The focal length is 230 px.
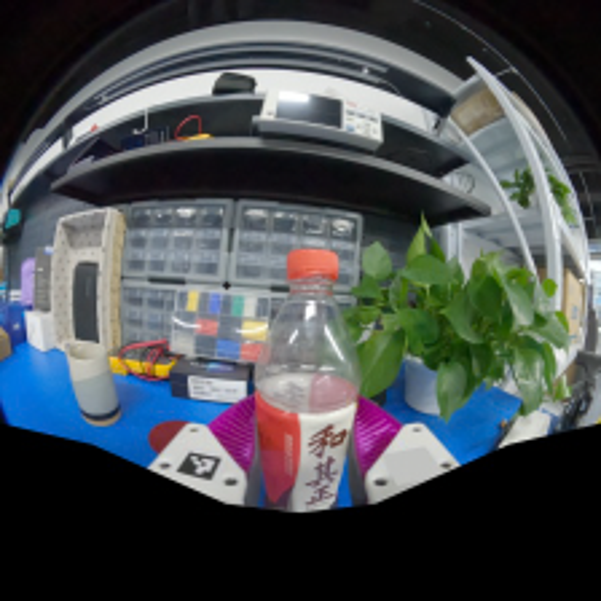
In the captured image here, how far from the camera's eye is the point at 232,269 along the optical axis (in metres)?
0.469

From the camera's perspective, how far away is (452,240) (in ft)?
2.363

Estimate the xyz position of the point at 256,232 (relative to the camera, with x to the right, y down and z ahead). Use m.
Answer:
(-0.096, -0.140, 0.471)

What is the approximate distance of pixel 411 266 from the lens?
31.1 cm

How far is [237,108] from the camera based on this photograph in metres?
0.405

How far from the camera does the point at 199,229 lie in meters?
0.456

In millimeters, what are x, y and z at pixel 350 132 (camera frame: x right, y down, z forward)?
(78, -271, 304)

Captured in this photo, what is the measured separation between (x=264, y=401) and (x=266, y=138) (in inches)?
16.01

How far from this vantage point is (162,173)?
1.302 feet

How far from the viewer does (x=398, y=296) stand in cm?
33.2

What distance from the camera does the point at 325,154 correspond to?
34.0 centimetres

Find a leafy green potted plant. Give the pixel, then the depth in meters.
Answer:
[462,323], 0.205 meters

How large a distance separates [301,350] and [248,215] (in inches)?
16.86

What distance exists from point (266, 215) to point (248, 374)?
318mm

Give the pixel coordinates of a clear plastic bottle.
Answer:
(304, 376)

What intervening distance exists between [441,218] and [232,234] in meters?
0.584

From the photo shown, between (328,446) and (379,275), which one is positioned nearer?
(328,446)

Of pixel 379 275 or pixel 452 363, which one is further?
pixel 379 275

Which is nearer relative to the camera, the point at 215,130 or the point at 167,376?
the point at 167,376
